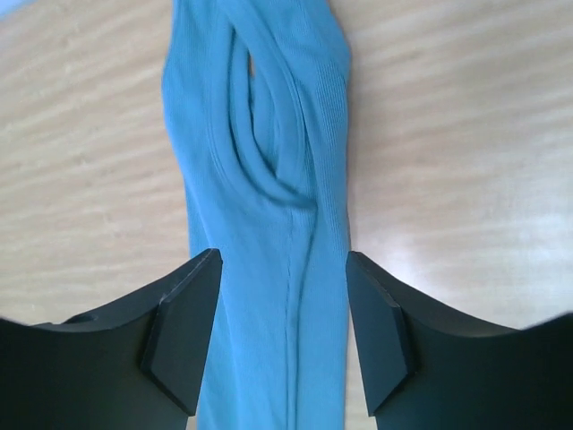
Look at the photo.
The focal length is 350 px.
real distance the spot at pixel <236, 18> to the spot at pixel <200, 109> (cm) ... 7.2
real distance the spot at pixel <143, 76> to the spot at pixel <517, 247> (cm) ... 32.1
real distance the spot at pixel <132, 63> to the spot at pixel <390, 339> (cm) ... 32.2
